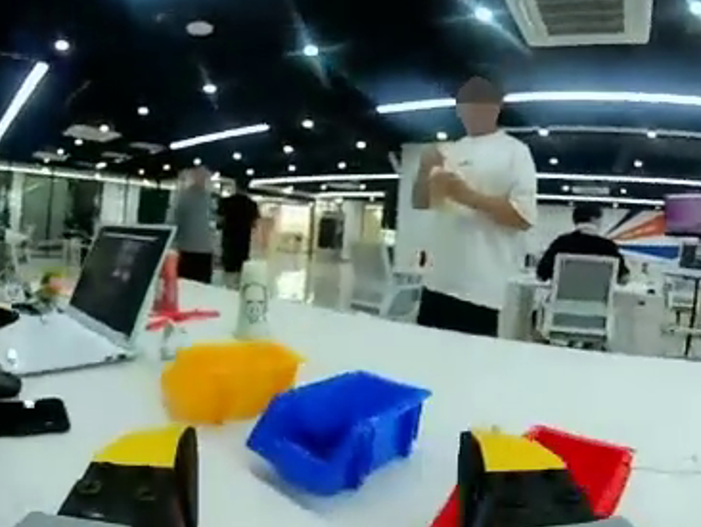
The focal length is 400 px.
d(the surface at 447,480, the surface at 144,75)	4.5 m
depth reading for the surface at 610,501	0.2 m
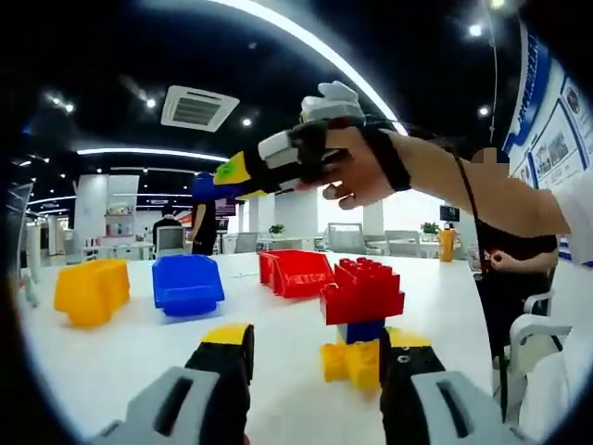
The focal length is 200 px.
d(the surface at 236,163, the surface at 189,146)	4.1 m
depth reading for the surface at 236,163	0.2 m
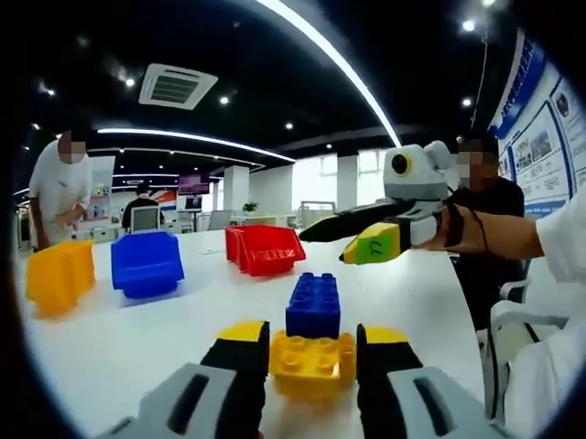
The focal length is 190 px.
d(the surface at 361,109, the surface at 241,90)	2.1 m
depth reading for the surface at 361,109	2.9 m
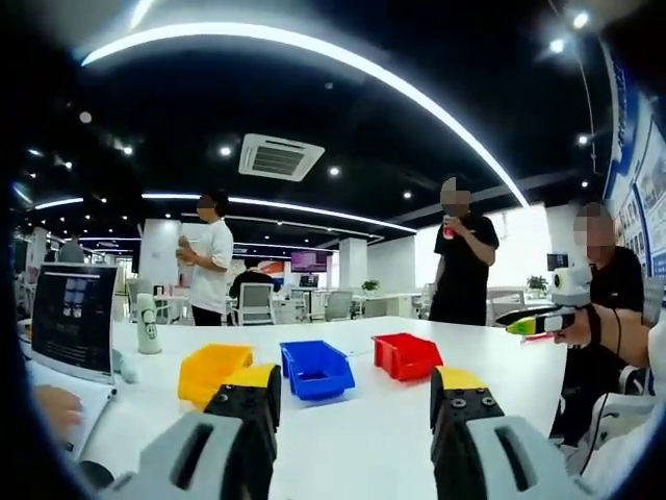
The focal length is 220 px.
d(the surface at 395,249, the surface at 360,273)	1.1 m
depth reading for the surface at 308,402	0.3 m
